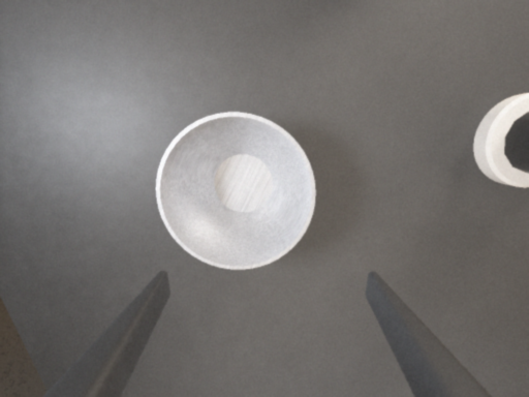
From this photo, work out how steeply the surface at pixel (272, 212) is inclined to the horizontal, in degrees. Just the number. 48
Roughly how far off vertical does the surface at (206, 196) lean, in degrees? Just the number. 43
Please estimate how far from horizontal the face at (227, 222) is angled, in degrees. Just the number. 48
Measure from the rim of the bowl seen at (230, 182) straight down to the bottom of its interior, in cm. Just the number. 6.2
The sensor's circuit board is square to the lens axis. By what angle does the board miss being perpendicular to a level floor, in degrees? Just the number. 78
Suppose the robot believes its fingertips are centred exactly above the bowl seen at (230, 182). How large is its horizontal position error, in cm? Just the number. 3.9
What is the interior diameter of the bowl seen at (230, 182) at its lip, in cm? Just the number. 13.1
